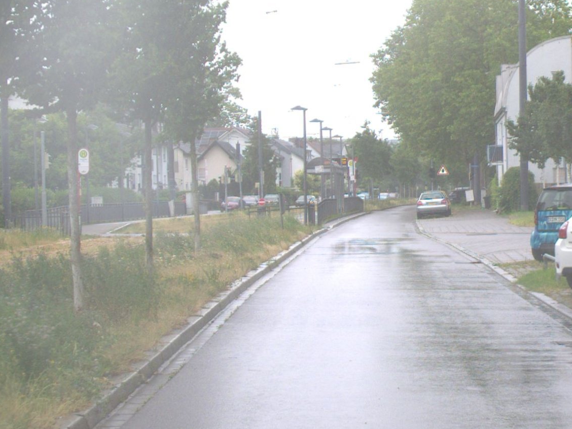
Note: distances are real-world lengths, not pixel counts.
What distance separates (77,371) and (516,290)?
15267 mm

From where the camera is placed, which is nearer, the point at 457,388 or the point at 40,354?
the point at 40,354

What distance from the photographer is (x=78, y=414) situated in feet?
35.1

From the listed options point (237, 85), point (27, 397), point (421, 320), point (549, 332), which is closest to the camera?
point (27, 397)

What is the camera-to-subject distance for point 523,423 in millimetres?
11267

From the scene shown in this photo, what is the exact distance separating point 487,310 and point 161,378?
8.82 meters

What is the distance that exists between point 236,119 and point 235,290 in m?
7.99

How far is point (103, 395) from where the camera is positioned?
1155cm

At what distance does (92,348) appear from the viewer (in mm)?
13130

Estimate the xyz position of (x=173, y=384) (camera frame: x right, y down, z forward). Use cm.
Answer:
(-89, 134, 1392)

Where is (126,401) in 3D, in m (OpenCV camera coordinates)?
(-1.05, 1.23, 11.57)

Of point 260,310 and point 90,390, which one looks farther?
point 260,310

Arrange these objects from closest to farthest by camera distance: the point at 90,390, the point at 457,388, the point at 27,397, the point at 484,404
the point at 27,397 → the point at 90,390 → the point at 484,404 → the point at 457,388

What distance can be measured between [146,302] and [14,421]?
323 inches

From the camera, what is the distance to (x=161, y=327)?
17294 mm

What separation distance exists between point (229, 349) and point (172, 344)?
0.97 meters

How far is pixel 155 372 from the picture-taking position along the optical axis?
13798mm

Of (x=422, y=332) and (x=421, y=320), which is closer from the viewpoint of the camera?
(x=422, y=332)

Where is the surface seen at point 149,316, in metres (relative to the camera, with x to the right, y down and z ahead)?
(-1.39, 1.03, 17.81)

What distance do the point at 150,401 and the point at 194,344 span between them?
4320mm

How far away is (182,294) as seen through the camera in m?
20.8

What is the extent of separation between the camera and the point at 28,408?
393 inches

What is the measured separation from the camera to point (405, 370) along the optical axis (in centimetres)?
1512
